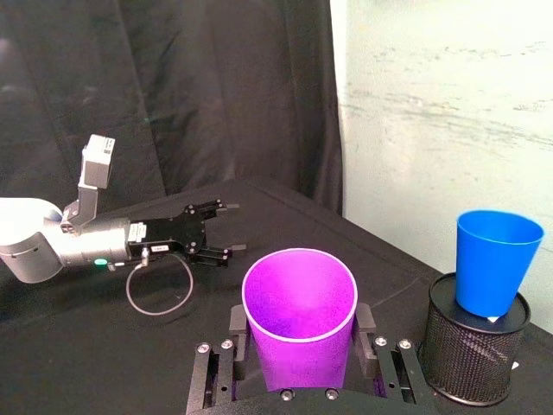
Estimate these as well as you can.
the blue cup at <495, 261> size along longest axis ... 96 millimeters.
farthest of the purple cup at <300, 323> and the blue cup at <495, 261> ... The blue cup.
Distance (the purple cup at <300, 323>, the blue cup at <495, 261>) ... 185 millimeters.
